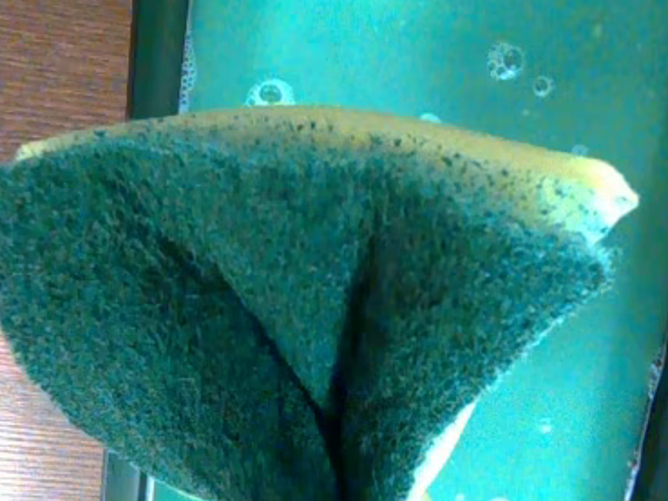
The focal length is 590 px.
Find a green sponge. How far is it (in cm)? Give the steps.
Pixel: (277, 274)
Endpoints: (134, 123), (471, 401)
Size in the image = sqrt((471 - 134)^2 + (401 - 123)^2) = 437 px
True size ≈ 4.9 cm
Distance from the camera = focal length * true size / size in the image = 590 * 4.9 / 437 = 6.6 cm
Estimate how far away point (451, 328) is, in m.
0.065
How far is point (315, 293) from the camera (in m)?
0.068
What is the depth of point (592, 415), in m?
0.211
